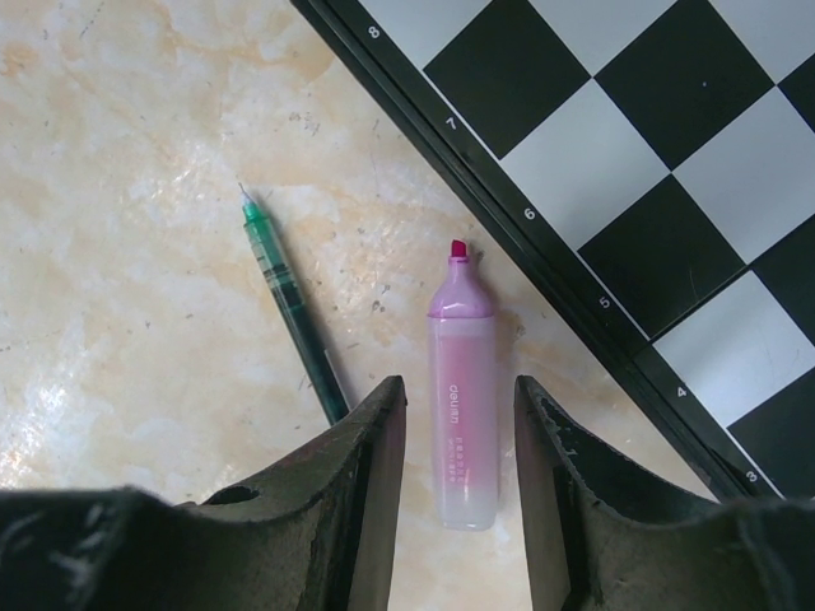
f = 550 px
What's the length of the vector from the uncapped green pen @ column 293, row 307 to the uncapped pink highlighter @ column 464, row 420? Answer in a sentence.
My estimate is 2.9 inches.
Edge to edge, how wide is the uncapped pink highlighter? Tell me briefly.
Somewhere near 0.9 inches.
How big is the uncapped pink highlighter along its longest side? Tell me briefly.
Somewhere around 4.0 inches.
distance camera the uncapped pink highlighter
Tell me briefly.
Roughly 7.5 inches from the viewpoint.
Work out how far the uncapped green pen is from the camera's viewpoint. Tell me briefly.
Maybe 7.7 inches.
